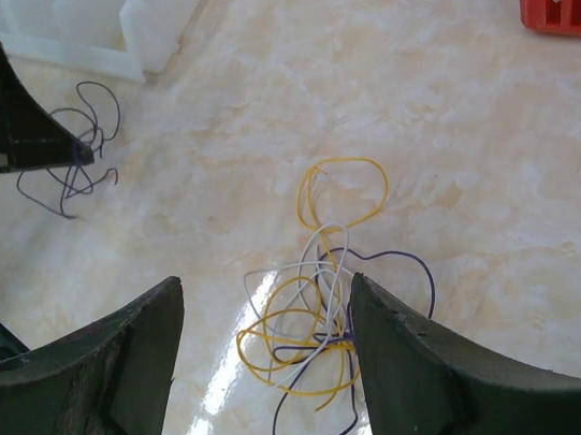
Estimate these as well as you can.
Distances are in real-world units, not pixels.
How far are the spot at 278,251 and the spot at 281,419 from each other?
approx. 12.5 cm
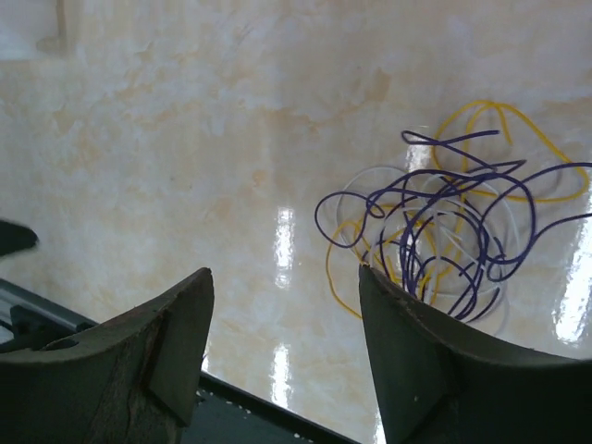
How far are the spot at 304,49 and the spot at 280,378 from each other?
approx. 27.1 cm
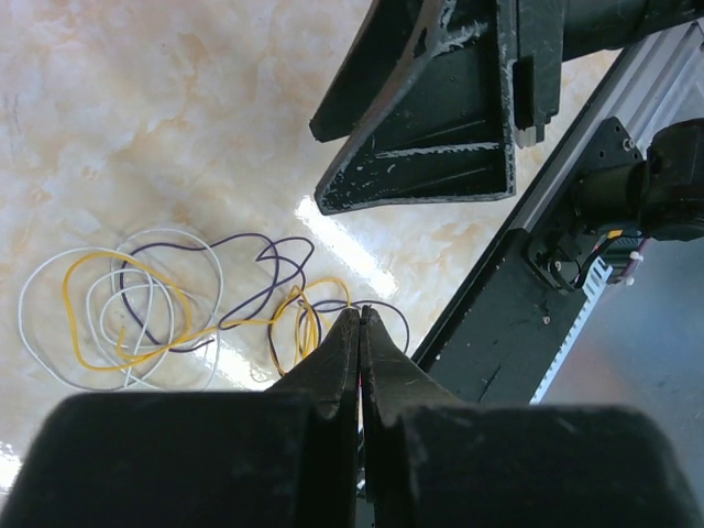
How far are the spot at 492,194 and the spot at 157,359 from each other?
approx. 23.1 cm
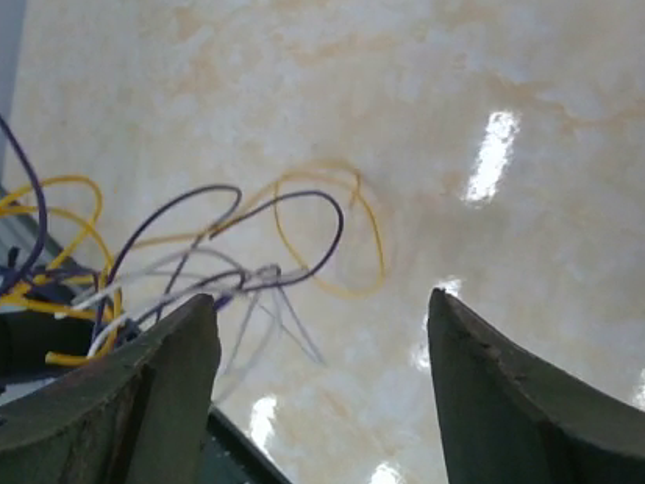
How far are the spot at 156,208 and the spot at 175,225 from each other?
approx. 2.9 cm
